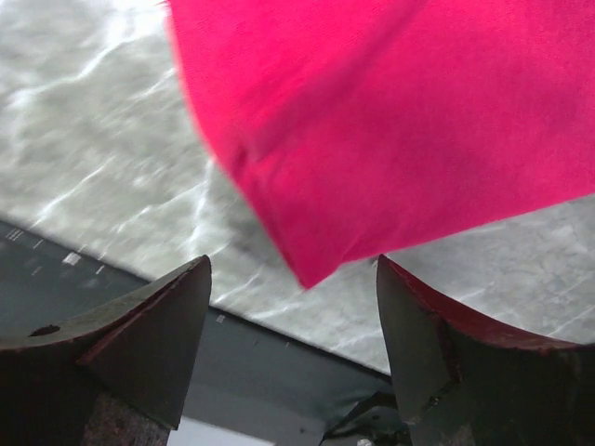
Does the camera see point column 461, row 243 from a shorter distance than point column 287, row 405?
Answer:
yes
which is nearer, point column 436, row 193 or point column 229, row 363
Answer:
point column 436, row 193
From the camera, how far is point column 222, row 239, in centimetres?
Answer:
16.8
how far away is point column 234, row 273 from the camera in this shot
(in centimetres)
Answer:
18.1
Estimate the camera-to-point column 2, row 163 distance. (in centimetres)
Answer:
14.6
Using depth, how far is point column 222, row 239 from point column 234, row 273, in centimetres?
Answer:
2.2
